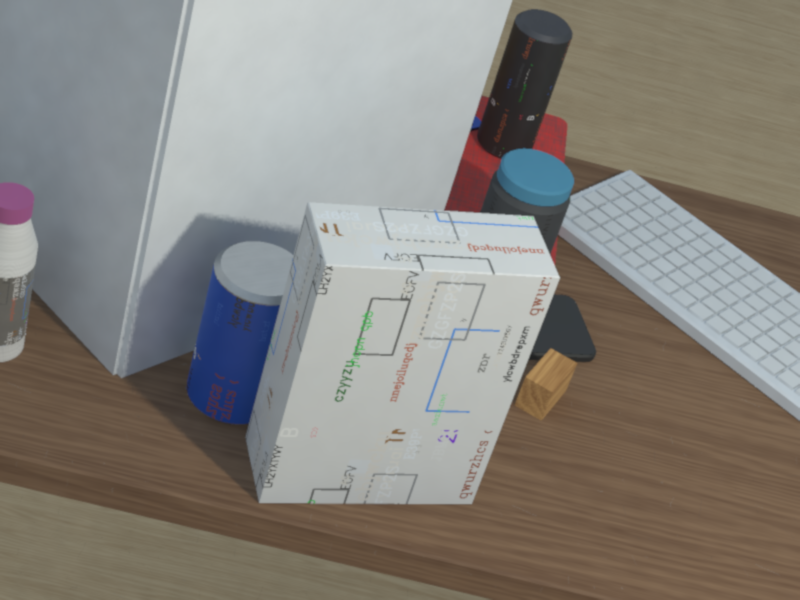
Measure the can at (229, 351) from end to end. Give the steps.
Physical size ≈ 13.1 cm
Edge pixels: (212, 418), (258, 241)
Size in the image = sqrt((258 - 212)^2 + (418 - 241)^2) = 183 px
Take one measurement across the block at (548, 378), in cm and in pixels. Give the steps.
Physical size ≈ 5.3 cm
Edge pixels: (529, 412), (562, 355)
Size in the image = sqrt((562 - 529)^2 + (412 - 355)^2) = 66 px
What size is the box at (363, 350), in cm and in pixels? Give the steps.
Physical size ≈ 16.6 cm
Edge pixels: (275, 327), (515, 390)
Size in the image = sqrt((515 - 275)^2 + (390 - 327)^2) = 248 px
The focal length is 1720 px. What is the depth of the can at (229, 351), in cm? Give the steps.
Distance = focal length * physical size / size in the image = 1720 * 13.1 / 183 = 123.1 cm
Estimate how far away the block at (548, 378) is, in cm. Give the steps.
Distance = focal length * physical size / size in the image = 1720 * 5.3 / 66 = 138.1 cm
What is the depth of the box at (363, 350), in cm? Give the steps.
Distance = focal length * physical size / size in the image = 1720 * 16.6 / 248 = 115.1 cm
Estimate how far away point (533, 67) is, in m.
1.513
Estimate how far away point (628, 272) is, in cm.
146.6
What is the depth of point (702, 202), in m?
1.606
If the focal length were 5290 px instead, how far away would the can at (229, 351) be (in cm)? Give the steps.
Distance = focal length * physical size / size in the image = 5290 * 13.1 / 183 = 378.7 cm
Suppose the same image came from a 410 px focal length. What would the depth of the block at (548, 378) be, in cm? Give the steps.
Distance = focal length * physical size / size in the image = 410 * 5.3 / 66 = 32.9 cm
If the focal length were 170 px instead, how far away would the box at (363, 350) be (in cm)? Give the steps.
Distance = focal length * physical size / size in the image = 170 * 16.6 / 248 = 11.4 cm
